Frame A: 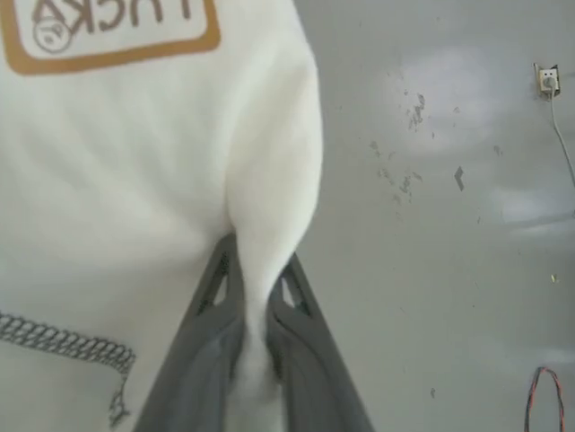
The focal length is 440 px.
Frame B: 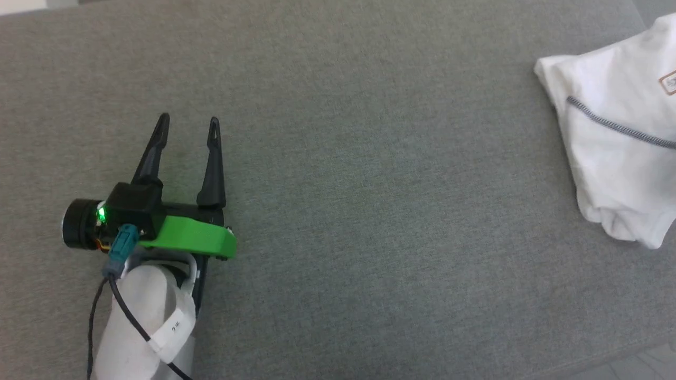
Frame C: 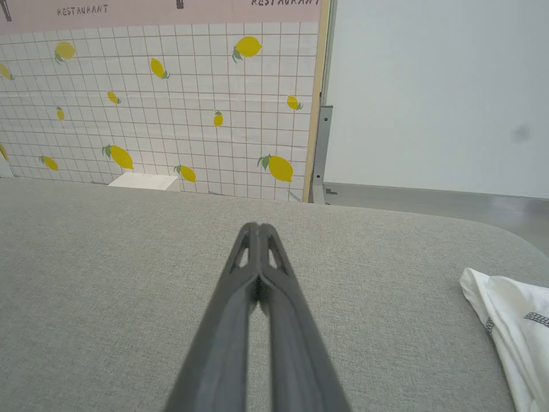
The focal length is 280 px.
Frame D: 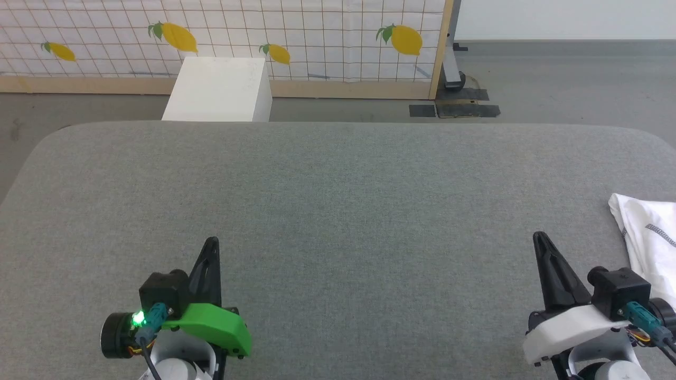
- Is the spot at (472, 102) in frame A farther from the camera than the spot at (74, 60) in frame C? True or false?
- true
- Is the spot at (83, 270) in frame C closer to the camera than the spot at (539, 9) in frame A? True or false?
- true
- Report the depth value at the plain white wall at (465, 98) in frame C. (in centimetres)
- approx. 94.4 cm
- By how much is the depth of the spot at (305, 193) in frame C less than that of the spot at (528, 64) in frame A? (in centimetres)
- 51.0 cm
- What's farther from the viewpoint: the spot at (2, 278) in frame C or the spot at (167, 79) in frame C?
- the spot at (167, 79) in frame C
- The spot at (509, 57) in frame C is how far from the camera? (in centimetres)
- approx. 87.3 cm
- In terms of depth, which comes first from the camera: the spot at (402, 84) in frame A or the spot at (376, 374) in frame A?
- the spot at (376, 374) in frame A
